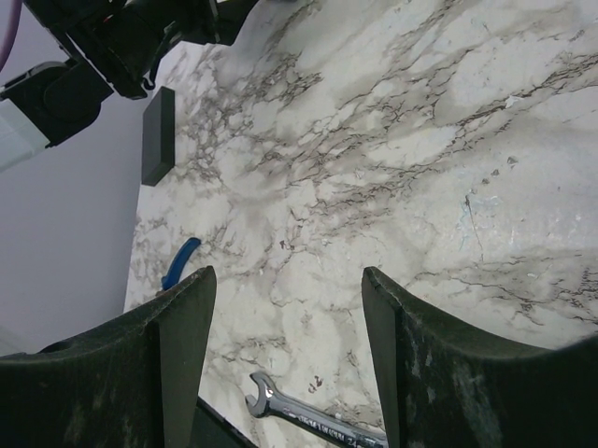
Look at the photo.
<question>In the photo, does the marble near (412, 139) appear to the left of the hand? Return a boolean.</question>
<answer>false</answer>
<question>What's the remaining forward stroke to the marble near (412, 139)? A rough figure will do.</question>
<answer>15cm</answer>
